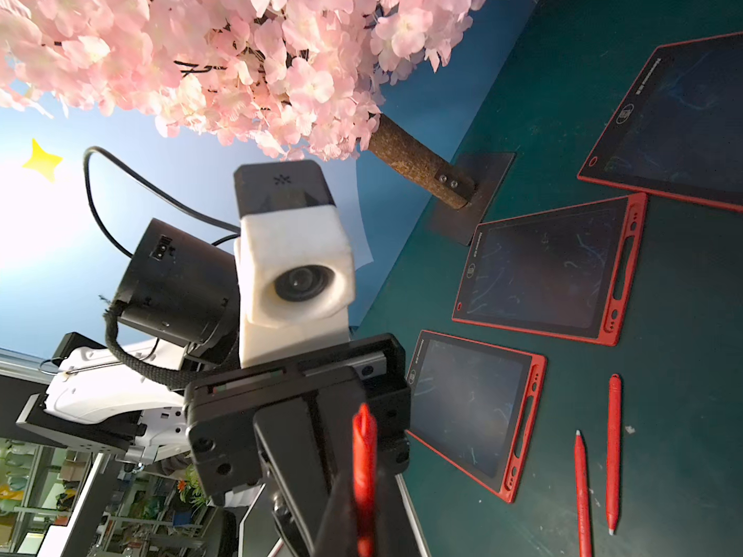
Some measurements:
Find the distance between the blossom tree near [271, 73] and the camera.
380 mm
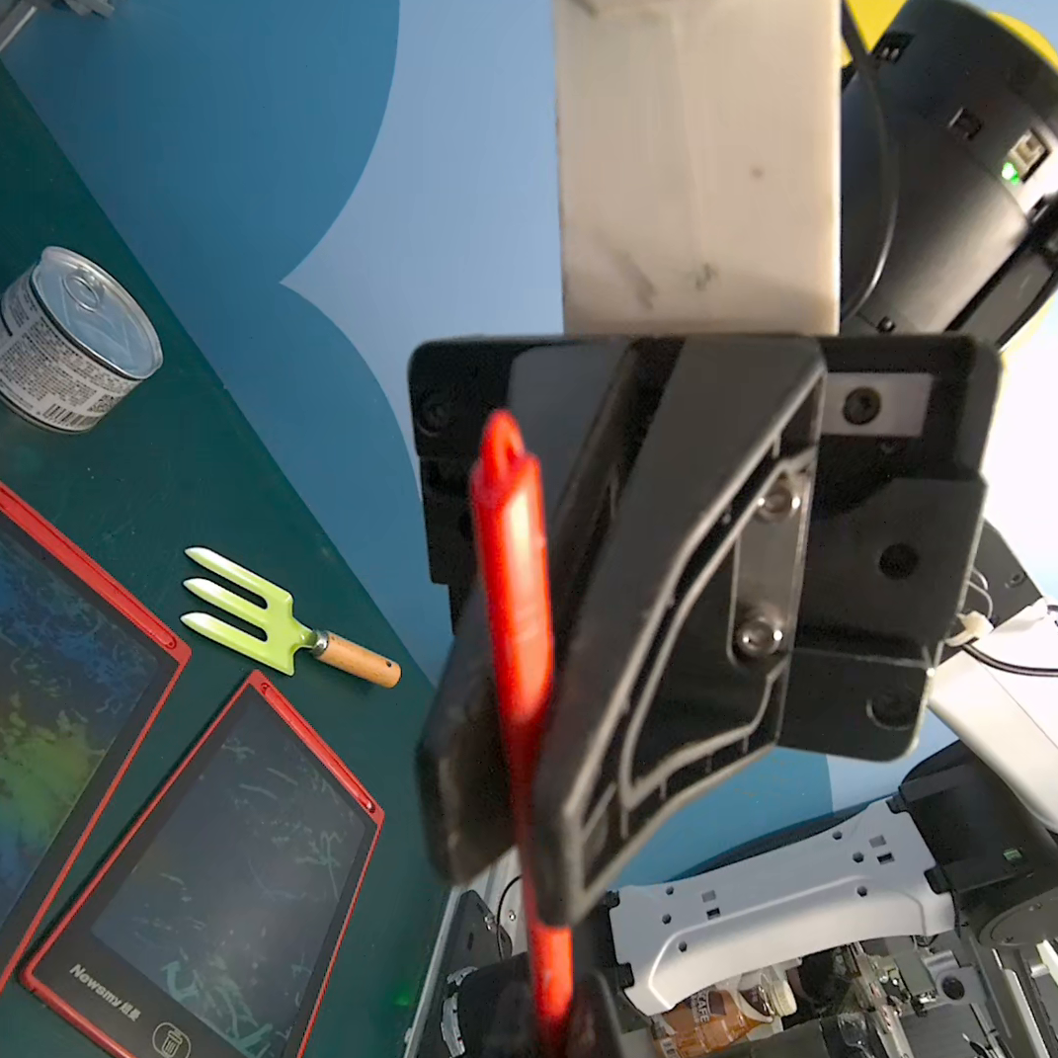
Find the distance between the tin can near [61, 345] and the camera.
353 mm
